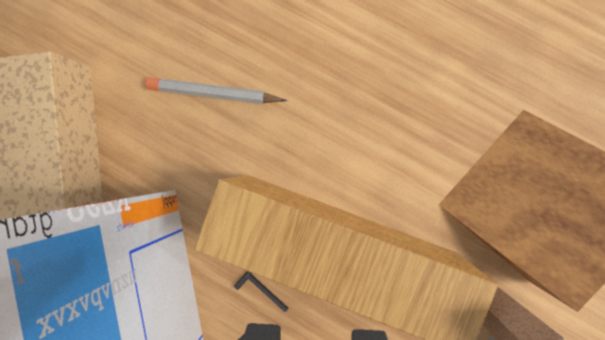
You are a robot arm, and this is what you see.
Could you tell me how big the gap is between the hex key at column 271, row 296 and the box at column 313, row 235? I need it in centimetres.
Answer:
2.3
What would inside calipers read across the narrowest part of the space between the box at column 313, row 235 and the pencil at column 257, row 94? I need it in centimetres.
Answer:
4.8
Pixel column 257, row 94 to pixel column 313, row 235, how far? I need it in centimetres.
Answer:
11.1
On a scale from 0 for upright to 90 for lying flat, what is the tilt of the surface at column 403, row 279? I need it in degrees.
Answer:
90
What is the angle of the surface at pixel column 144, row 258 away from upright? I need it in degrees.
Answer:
0
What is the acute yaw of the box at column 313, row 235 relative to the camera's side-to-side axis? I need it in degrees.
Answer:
20
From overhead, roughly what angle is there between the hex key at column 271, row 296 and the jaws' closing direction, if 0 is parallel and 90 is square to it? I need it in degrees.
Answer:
39
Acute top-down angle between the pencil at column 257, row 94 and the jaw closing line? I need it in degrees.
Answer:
5
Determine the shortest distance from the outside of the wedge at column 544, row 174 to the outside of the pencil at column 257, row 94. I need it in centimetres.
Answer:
12.0
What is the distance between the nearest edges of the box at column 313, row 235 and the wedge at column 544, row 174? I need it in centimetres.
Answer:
1.6
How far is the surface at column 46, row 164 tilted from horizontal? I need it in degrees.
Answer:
0
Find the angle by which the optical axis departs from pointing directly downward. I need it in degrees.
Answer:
5
